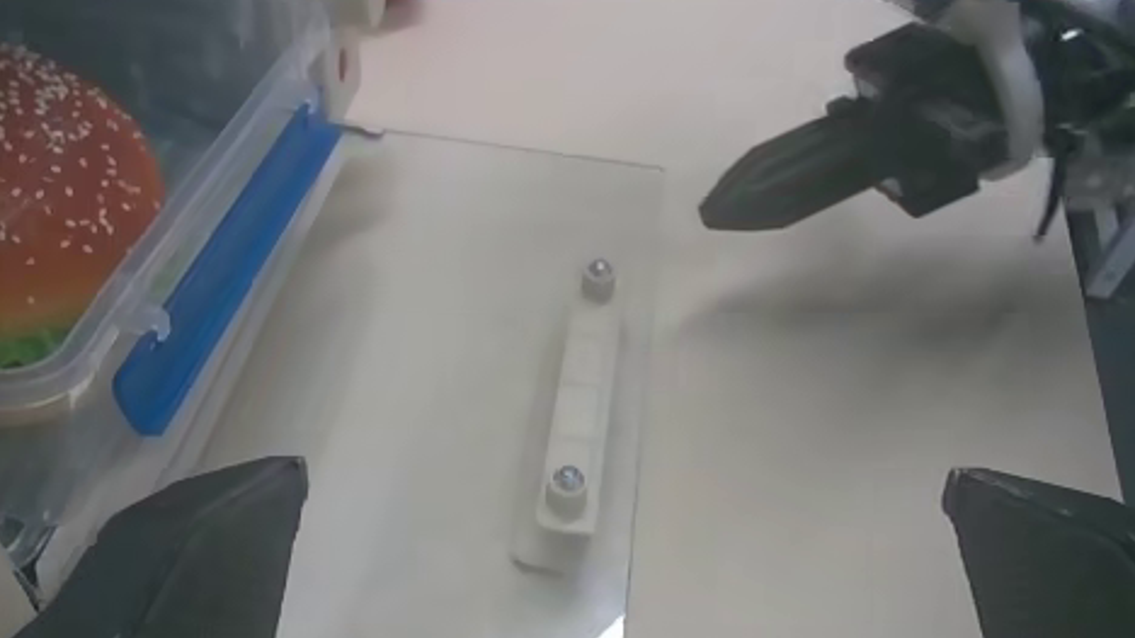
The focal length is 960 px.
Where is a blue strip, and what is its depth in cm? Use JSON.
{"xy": [161, 369], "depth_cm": 23.9}
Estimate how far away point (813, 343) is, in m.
0.357
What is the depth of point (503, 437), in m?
0.321
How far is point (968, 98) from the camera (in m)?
0.326
